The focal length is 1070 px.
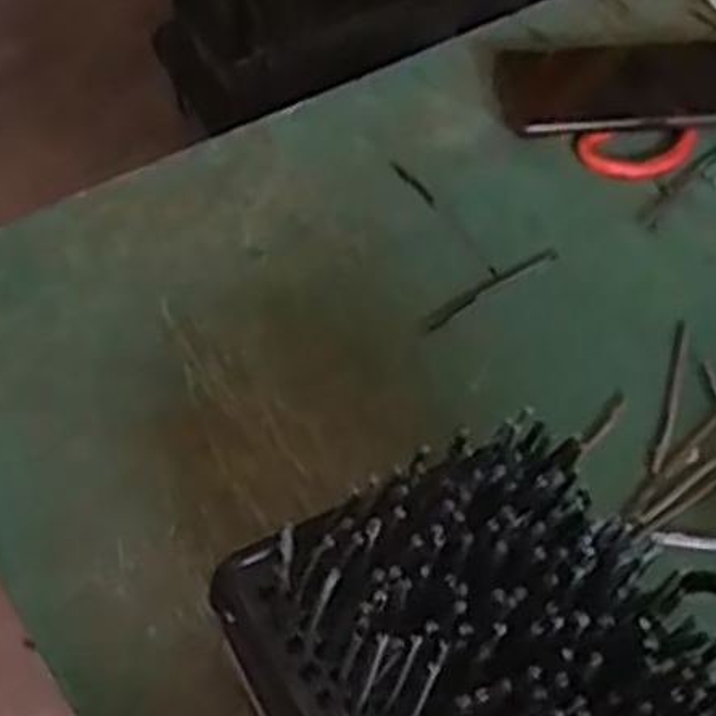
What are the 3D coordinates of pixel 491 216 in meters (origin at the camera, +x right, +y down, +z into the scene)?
(0.080, -0.085, 0.647)

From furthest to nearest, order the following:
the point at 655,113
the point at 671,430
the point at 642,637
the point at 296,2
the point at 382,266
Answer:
the point at 296,2 > the point at 655,113 > the point at 382,266 > the point at 671,430 > the point at 642,637

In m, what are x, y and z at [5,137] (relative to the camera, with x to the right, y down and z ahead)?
(-0.506, -0.317, 1.521)

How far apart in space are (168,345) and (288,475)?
10.1 centimetres

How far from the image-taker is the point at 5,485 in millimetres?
528

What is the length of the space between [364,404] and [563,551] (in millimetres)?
200

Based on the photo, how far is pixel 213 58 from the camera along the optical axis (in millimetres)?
1548

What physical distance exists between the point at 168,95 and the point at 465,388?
1166mm

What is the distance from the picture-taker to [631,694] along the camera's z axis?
1.133 feet

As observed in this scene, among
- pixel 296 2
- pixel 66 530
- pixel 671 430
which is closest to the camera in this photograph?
pixel 66 530

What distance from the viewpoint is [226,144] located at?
2.185 feet

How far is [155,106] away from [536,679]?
1419 mm

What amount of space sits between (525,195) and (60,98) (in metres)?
1.160

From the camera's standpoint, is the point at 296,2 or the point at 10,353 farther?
the point at 296,2

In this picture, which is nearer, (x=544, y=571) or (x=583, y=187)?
(x=544, y=571)

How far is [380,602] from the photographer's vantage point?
363mm

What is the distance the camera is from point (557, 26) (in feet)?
2.460

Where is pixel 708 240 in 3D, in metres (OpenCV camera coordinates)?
(0.212, -0.071, 0.654)

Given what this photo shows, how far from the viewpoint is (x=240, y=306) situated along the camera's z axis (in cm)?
60.9

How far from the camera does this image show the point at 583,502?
39.4cm

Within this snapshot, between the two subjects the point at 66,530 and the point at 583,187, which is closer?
the point at 66,530

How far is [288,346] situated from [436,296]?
0.295ft

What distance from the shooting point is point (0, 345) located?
57.9 cm
